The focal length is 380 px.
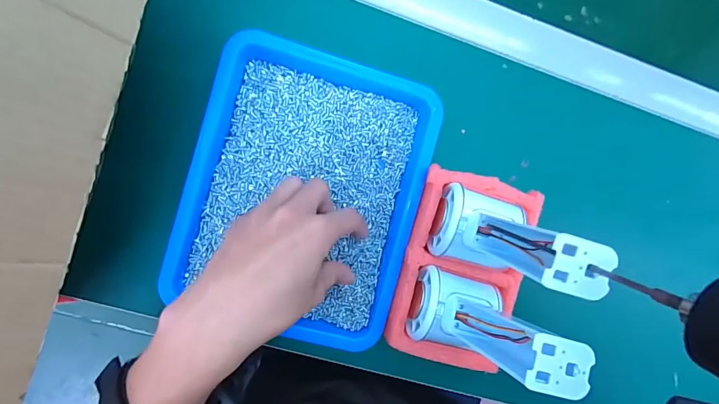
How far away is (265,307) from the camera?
8.29 inches

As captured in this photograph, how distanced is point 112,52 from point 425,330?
252 mm

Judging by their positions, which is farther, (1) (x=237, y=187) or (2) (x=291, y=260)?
(1) (x=237, y=187)

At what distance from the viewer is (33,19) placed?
17.3 cm

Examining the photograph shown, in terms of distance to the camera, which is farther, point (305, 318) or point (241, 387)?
point (305, 318)

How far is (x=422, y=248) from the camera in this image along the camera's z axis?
11.35 inches

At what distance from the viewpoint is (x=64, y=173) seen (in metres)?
0.19

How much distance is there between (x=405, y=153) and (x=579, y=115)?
0.956ft

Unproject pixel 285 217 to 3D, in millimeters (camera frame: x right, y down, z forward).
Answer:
(-46, 10, 238)

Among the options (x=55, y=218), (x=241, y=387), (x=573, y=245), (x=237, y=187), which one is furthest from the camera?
(x=237, y=187)

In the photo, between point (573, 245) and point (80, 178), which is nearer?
point (573, 245)

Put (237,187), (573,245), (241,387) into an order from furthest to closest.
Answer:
(237,187) → (241,387) → (573,245)

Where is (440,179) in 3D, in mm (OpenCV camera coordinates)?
(61, -17, 287)

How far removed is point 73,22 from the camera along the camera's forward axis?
0.18 meters

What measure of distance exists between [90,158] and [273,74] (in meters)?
0.15

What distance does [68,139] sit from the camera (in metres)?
0.19

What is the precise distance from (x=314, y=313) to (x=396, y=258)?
80mm

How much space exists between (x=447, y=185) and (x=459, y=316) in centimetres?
9.5

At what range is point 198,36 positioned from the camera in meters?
0.31

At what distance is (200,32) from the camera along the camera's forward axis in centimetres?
30.8

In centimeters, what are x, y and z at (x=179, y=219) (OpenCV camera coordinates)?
(-13.2, 1.3, 27.9)

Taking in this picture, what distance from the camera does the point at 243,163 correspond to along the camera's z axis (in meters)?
0.30
